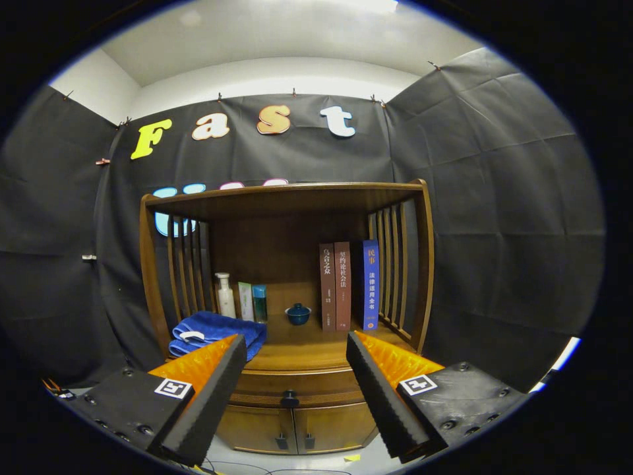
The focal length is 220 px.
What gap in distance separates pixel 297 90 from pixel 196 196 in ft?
4.891

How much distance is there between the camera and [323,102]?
1.253 metres

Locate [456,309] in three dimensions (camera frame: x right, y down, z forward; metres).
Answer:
(0.648, 0.357, 0.778)

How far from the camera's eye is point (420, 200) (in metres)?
0.385

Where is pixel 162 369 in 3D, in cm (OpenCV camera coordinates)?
(-7.5, 7.6, 6.7)

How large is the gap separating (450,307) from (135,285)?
164.8cm

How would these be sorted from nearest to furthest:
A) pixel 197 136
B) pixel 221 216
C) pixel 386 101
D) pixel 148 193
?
pixel 221 216, pixel 148 193, pixel 197 136, pixel 386 101

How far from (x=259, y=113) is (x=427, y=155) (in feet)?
3.514

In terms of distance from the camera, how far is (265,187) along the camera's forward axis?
14.06 inches

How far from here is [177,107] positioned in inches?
41.29

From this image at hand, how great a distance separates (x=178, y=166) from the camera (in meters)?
1.003

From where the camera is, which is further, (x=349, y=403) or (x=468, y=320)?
(x=468, y=320)

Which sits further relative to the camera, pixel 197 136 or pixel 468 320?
pixel 197 136

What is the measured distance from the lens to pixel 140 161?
0.932 meters

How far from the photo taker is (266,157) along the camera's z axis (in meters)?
1.123

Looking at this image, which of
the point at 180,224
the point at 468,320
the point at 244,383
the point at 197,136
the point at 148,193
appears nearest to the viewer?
the point at 244,383

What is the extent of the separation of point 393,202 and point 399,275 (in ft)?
0.671

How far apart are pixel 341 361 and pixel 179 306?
39.3 cm

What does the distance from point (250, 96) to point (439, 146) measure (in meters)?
1.298

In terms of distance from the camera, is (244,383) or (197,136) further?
(197,136)

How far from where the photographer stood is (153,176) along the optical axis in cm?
95.3

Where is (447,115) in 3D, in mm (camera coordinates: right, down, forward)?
(719, -747, 804)

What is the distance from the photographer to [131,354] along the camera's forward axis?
761mm
